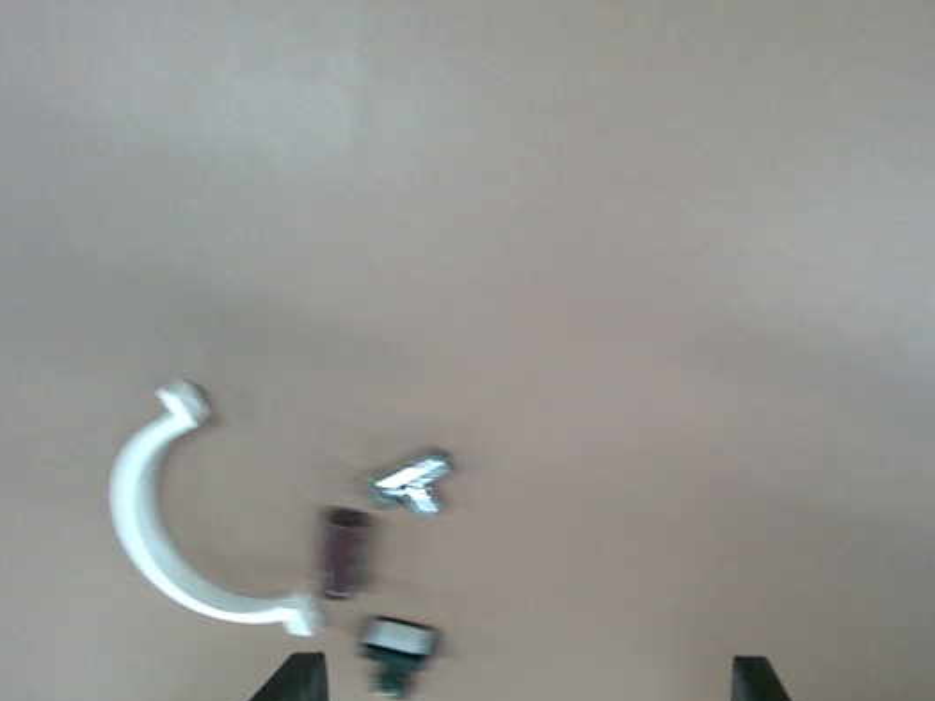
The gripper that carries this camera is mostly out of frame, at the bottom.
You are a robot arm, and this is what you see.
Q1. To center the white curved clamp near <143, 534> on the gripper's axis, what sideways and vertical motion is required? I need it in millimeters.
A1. Go 299 mm left and 38 mm down.

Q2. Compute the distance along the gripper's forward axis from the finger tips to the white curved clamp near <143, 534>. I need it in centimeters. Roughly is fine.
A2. The white curved clamp near <143, 534>: 32 cm.

